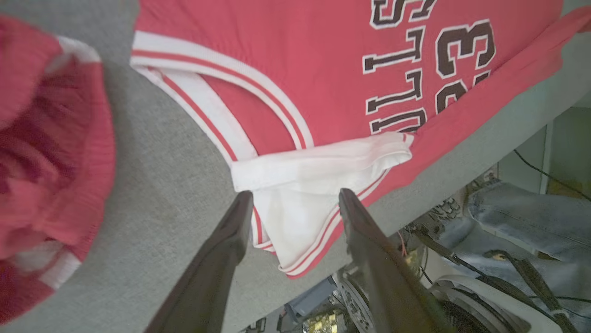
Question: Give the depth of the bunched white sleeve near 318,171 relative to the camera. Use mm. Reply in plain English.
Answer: Relative to the camera, the bunched white sleeve near 318,171 sits at a depth of 165 millimeters.

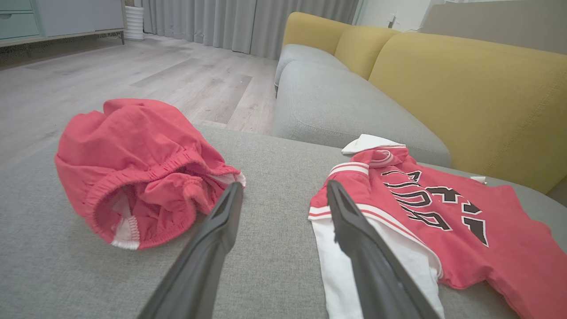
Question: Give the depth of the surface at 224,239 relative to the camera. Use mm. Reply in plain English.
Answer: Relative to the camera, the surface at 224,239 sits at a depth of 78 millimeters.

